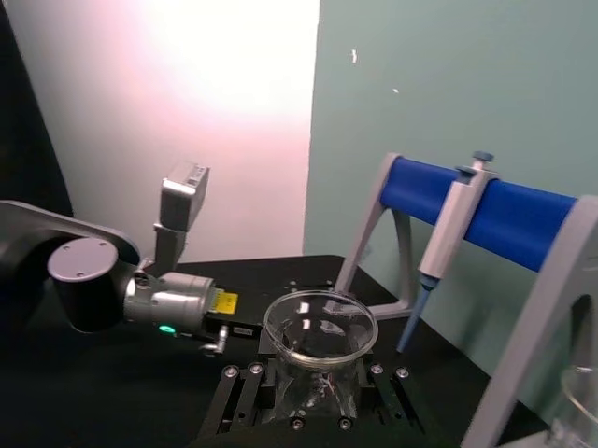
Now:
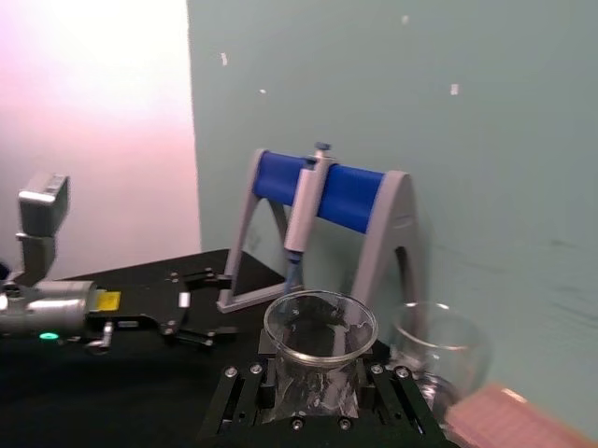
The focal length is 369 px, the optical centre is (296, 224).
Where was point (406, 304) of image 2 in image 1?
[579, 368]
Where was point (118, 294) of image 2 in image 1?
[235, 297]
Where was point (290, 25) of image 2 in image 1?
[441, 17]
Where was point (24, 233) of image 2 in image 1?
[161, 224]
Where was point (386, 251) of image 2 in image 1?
[567, 298]
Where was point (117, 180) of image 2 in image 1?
[232, 173]
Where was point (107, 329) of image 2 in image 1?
[223, 333]
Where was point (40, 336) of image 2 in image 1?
[160, 328]
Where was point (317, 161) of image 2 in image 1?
[474, 173]
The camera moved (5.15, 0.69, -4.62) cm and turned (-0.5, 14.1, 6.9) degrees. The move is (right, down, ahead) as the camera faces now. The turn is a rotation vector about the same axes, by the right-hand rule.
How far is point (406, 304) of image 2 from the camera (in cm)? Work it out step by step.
Same point in image 1: (579, 368)
Lens distortion: small
With the camera's turn undone = (579, 368) rotated by (0.5, -14.1, -6.9) degrees = (467, 319)
Parallax in x = 467 - 406 = 61 px
Pixels from centre = 467 - 296 = 171 px
Depth = (focal length * move right - pixels from centre * move ahead) / parallax = (369 * 5.15 - 171 * (-4.62)) / 61 = (1900.35 - (-790.02)) / 61 = 2690.37 / 61 = 44.1 cm
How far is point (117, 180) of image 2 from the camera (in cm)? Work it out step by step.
Same point in image 1: (232, 173)
Lens distortion: small
With the camera's turn undone = (232, 173) rotated by (0.5, -14.1, -6.9) degrees = (126, 180)
Parallax in x = 126 - 117 = 9 px, too small to triangulate
Depth by eye ~ 100.6 cm
